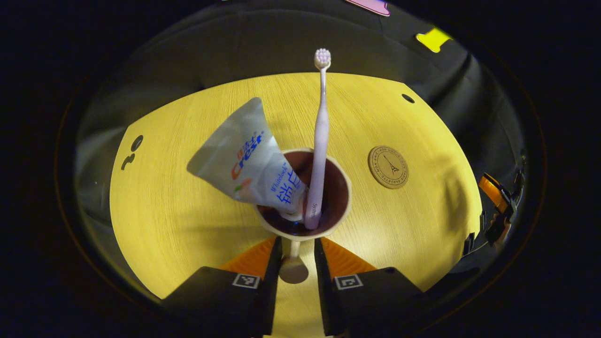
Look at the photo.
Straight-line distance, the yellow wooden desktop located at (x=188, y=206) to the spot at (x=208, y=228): 2.0 in.
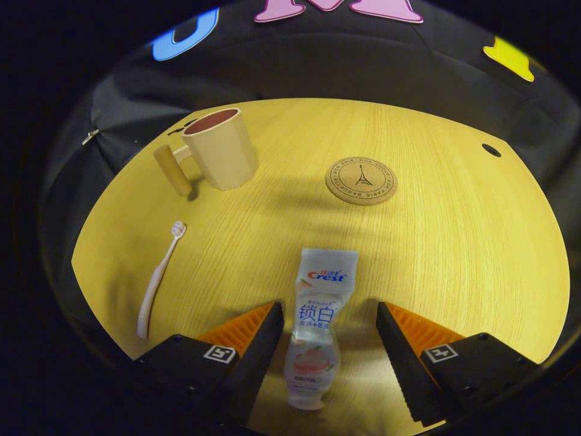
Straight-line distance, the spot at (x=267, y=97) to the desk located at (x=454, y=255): 25.0 in.
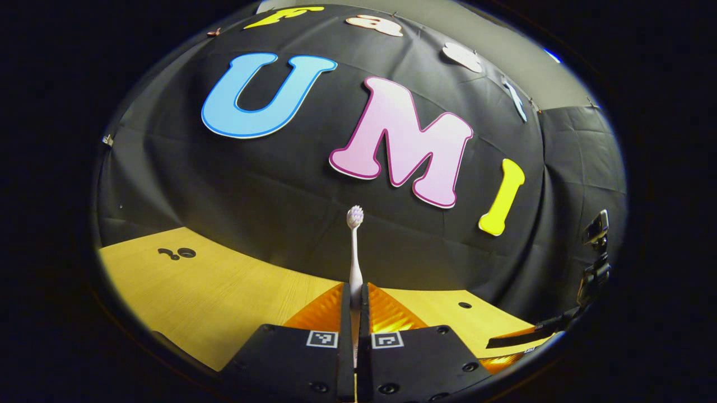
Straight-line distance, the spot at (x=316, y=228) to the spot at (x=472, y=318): 21.3 in.
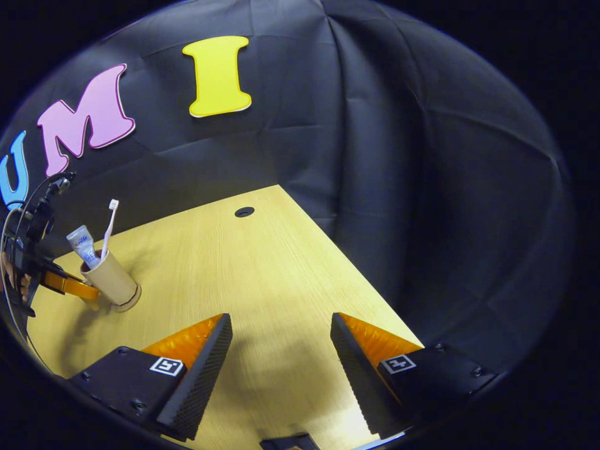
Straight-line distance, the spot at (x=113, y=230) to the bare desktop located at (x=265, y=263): 23.8 in.
